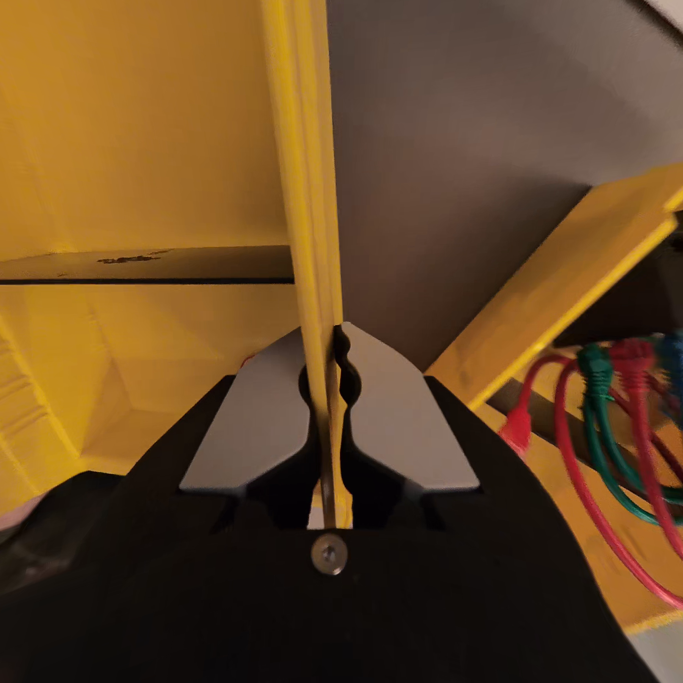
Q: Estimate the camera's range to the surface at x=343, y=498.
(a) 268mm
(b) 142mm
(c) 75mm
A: (b) 142mm
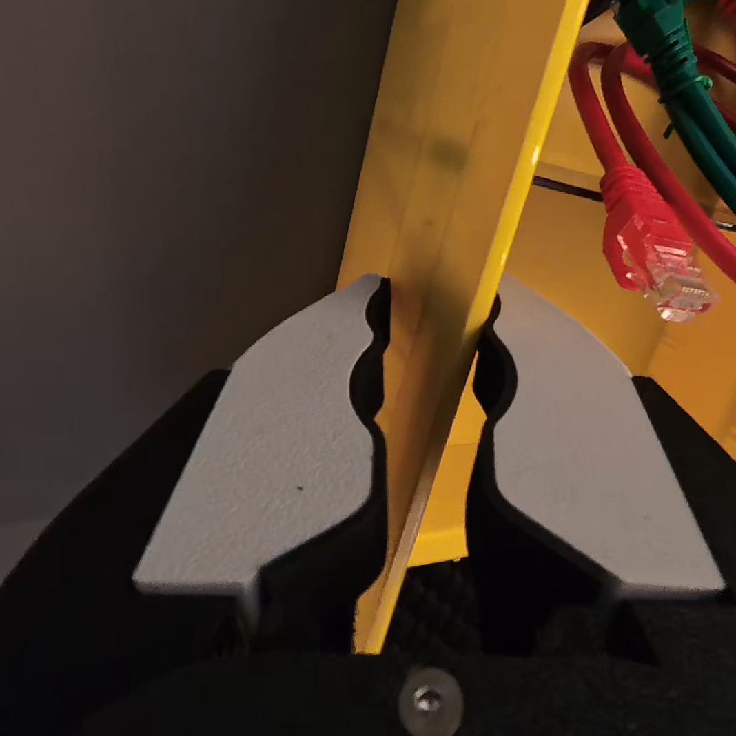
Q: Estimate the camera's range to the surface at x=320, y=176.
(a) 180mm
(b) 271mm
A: (a) 180mm
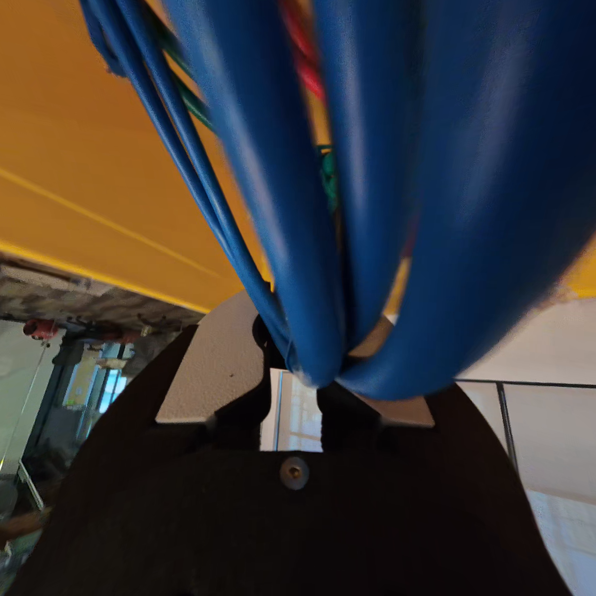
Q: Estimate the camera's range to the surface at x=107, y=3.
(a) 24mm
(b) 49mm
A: (b) 49mm
